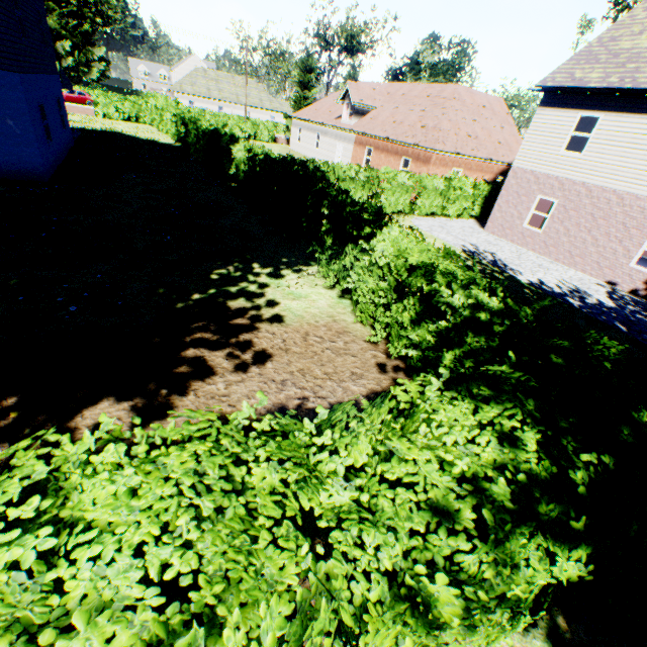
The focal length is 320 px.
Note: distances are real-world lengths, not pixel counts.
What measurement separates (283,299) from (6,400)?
527 cm

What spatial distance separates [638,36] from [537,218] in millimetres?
8642

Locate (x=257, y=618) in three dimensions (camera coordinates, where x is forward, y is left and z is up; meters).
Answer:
(1.49, 0.30, -1.36)

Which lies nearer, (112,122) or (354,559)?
(354,559)

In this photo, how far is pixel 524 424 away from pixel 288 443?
6.80 ft

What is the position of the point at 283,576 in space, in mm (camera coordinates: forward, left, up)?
(1643, 203, -1286)

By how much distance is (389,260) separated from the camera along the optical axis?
21.1 ft

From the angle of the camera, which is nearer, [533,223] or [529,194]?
[529,194]

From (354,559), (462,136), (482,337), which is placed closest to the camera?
(354,559)

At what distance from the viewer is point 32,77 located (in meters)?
12.8

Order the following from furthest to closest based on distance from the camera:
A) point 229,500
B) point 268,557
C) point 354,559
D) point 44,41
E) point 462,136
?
point 462,136 > point 44,41 > point 354,559 > point 229,500 > point 268,557

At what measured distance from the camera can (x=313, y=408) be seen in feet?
17.4

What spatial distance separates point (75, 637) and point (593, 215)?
19361mm

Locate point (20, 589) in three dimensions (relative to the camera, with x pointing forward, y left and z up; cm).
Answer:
(139, 130, -114)

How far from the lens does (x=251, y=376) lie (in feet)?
18.6

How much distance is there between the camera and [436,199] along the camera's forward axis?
62.5 ft

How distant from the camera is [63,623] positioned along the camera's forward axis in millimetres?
1354

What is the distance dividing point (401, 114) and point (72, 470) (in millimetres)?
31210

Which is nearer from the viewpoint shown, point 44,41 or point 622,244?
point 622,244

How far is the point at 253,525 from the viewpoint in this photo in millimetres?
1935

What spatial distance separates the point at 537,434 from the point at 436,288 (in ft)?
9.16

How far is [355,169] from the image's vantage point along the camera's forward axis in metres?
15.6

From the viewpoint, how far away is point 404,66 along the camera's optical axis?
38.5 meters
